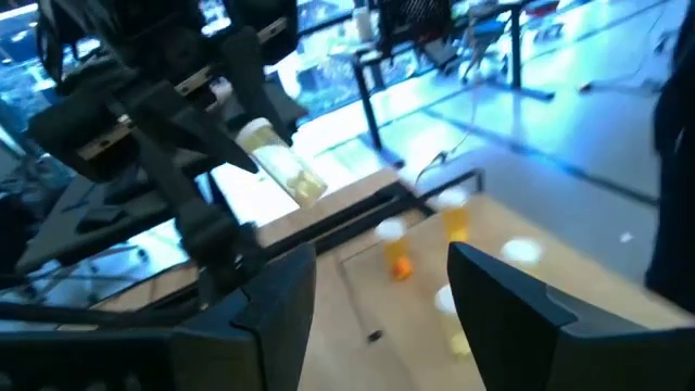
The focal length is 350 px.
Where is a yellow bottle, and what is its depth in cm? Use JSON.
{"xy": [452, 199], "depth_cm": 34.7}
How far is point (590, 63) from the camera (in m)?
3.071
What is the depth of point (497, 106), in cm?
288.7
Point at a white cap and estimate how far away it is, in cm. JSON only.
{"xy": [389, 231], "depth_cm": 33.4}
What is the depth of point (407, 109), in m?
3.317
